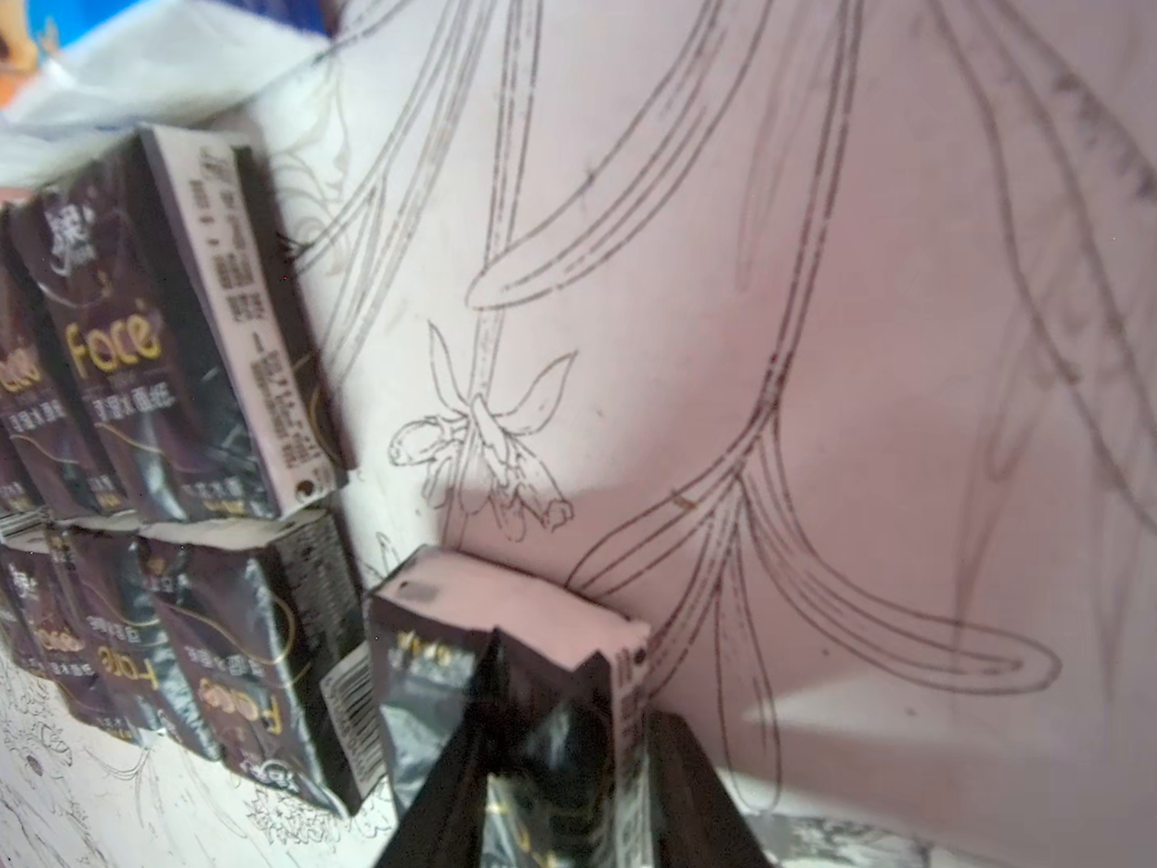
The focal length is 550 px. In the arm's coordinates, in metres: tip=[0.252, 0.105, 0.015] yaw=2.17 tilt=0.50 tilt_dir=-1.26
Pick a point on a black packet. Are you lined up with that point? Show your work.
Black packet: pixel (427, 667)
Where the gripper would land: (572, 749)
Offset right in the picture ≈ -0.021 m
Offset up in the picture ≈ 0.015 m
Picture right, in the arm's axes = (cos(yaw), sin(yaw)) = (cos(2.17), sin(2.17)) = (-0.564, 0.826)
Picture up, in the arm's axes = (-sin(yaw), cos(yaw)) = (-0.826, -0.564)
Move = offset right × picture right + offset up × picture up = -0.021 × (-0.564, 0.826) + 0.015 × (-0.826, -0.564) = (-0.001, -0.026) m
Goal = tip + move = (0.252, 0.105) + (-0.001, -0.026) = (0.251, 0.079) m
Distance to move = √((-0.001)² + (-0.026)²) = 0.026 m
Lined up (within 0.02 m)? 0.026 ≥ 0.02, so no
